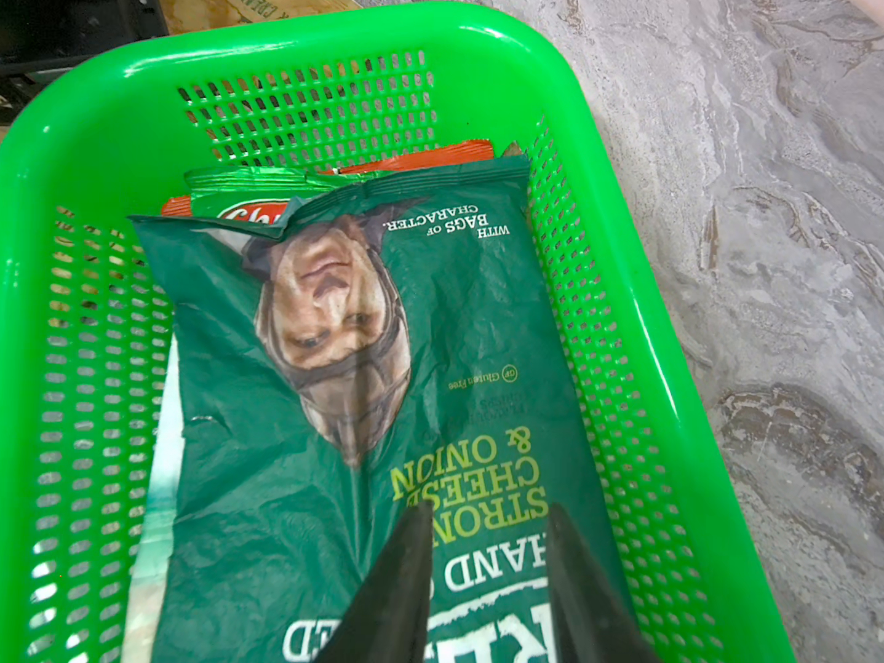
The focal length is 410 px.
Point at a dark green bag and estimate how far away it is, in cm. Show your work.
Position in the image: (379, 385)
Endpoints: (184, 425), (579, 408)
Apparent size = √((579 - 184)² + (425 - 408)²) = 395 px
True size ≈ 17.4 cm
Distance = focal length · true size / apparent size = 410 · 17.4 / 395 = 18.1 cm
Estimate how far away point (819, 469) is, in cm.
25.2
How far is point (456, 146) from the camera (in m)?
0.262
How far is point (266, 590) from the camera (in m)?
0.158
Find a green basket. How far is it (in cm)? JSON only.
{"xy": [322, 91], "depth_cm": 22.5}
